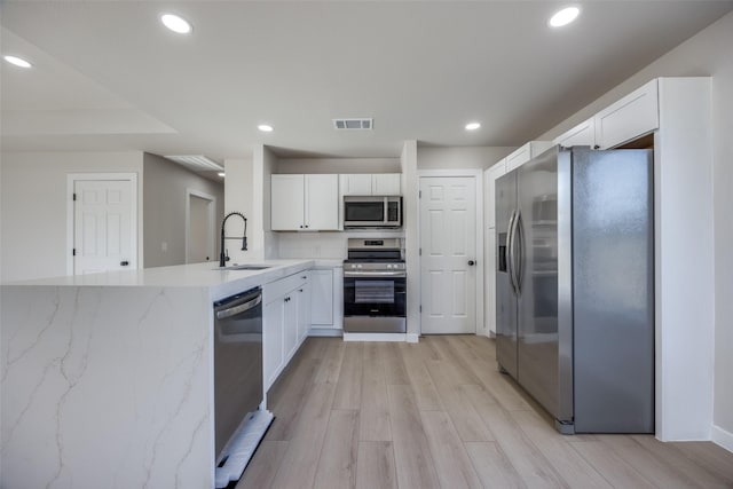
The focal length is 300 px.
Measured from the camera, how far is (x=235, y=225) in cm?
443

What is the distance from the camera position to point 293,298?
9.46 feet

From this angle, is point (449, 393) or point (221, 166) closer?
point (449, 393)

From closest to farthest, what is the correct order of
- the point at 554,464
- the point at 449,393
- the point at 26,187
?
the point at 554,464
the point at 449,393
the point at 26,187

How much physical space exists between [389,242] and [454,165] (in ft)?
4.28

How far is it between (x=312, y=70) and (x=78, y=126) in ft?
9.99

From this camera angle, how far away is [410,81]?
88.4 inches

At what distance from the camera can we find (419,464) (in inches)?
60.0

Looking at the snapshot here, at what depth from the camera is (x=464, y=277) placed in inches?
152

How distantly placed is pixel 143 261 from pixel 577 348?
4799 mm

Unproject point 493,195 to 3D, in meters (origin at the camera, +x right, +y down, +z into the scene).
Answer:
(1.52, -0.59, 3.62)

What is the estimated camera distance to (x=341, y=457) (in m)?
1.57

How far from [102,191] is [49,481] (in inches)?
152

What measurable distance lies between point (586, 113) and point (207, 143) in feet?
13.4

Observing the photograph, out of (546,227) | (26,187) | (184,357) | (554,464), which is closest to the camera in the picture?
(184,357)

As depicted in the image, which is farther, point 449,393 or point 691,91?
point 449,393

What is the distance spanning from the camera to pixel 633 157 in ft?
5.78

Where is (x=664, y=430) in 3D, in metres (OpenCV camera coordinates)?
(1.68, 1.05, 1.70)

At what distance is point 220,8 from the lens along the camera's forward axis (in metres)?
1.55

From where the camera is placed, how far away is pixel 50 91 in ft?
9.30

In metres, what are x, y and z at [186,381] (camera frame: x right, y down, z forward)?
(-0.76, 0.58, 1.26)

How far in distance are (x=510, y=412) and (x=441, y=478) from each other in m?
0.83
